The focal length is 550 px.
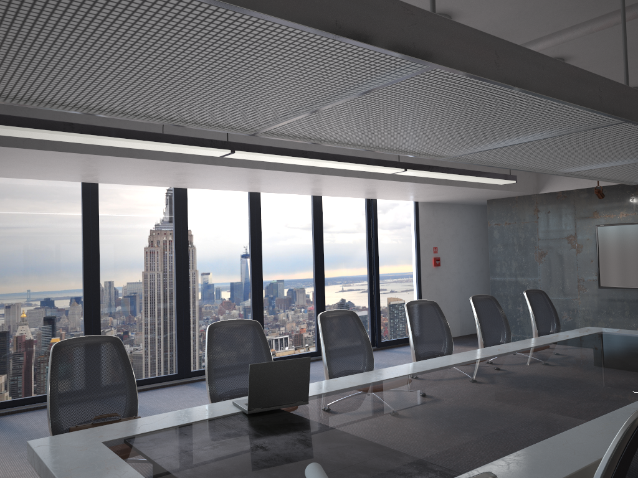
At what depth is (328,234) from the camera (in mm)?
8881

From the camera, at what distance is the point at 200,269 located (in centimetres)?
749

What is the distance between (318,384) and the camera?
366 cm

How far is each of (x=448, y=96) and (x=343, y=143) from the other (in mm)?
1084

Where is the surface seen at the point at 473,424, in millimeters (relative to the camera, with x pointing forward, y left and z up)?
(2709, -756, -912)

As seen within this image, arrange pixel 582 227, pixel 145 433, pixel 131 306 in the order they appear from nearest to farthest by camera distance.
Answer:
pixel 145 433 → pixel 131 306 → pixel 582 227

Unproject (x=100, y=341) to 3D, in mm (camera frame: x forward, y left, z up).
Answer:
(3264, 1290, -605)

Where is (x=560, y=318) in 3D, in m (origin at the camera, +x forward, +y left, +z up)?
(8.85, -3.87, -1.28)

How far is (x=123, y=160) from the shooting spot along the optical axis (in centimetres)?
509

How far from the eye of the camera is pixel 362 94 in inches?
94.5

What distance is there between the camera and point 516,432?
101 inches

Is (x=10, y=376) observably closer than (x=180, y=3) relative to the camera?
No

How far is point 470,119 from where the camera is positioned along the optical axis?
3.00 metres

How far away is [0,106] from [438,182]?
5.27 metres

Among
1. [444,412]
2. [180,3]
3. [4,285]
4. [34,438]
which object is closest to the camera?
[180,3]

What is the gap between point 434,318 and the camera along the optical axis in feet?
16.7

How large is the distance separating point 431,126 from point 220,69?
1438 mm

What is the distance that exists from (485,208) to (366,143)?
8.37m

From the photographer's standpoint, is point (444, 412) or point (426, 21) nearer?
point (426, 21)

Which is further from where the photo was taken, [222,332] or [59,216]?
[59,216]

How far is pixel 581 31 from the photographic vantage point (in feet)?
12.8

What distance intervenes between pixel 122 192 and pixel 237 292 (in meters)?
2.08

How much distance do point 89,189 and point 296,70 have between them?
5227 mm
